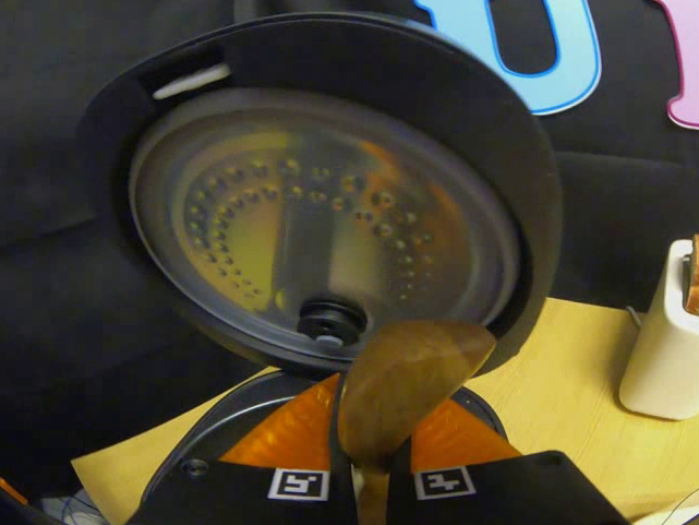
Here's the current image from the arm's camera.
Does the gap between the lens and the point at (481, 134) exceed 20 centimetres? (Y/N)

N.

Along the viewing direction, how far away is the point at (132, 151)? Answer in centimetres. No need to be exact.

Estimated at 13 centimetres.

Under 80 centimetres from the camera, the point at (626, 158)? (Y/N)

Y.

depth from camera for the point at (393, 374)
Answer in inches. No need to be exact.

The depth is 4 inches.

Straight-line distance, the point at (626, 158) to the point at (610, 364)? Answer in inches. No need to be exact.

About 16 inches.

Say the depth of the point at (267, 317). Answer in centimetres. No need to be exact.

Approximately 24 centimetres.

